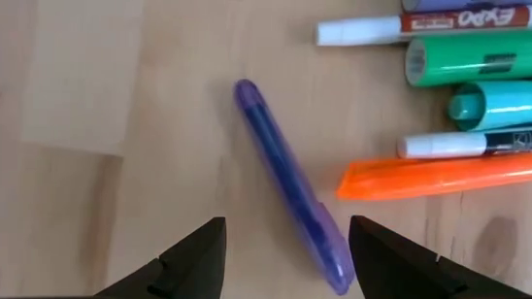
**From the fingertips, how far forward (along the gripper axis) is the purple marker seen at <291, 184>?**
17mm.

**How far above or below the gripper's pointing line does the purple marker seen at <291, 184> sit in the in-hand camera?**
Up: 10mm.

